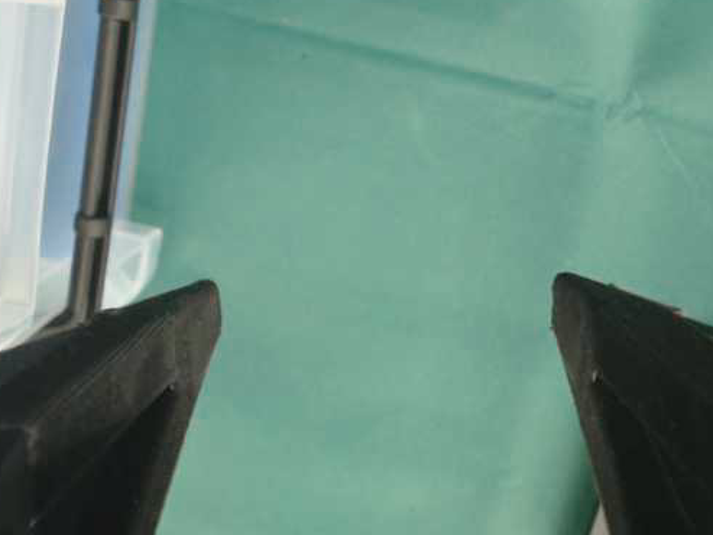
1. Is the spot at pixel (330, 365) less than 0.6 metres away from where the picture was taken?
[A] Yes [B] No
A
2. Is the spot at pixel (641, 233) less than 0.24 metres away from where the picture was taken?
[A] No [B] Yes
A
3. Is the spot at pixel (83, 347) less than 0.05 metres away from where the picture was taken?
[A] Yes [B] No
B
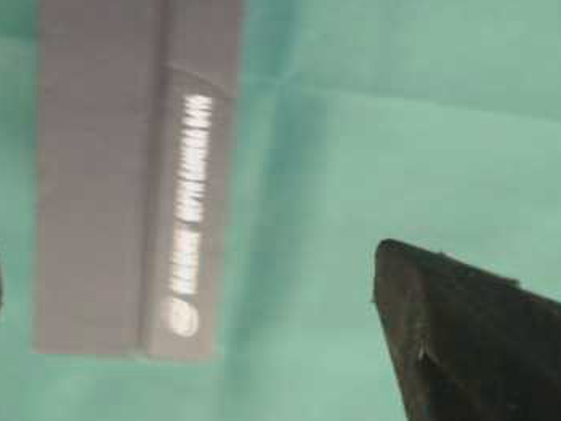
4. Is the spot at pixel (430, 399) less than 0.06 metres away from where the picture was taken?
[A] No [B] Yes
A
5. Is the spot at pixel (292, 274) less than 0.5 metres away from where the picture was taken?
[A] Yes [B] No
A
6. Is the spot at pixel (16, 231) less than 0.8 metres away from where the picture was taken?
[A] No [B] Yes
B
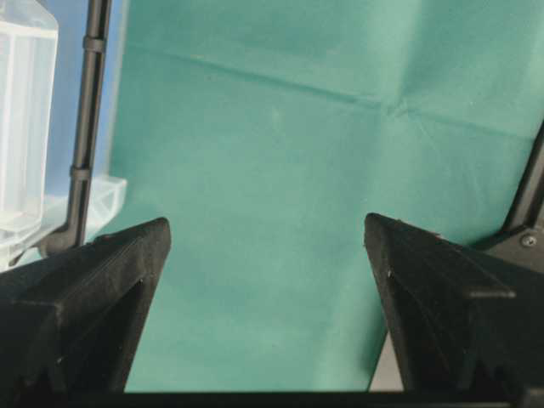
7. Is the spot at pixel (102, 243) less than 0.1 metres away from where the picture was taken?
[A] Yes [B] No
B
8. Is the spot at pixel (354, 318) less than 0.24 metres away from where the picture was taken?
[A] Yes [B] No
B
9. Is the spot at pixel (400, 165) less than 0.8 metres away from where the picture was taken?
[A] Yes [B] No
A
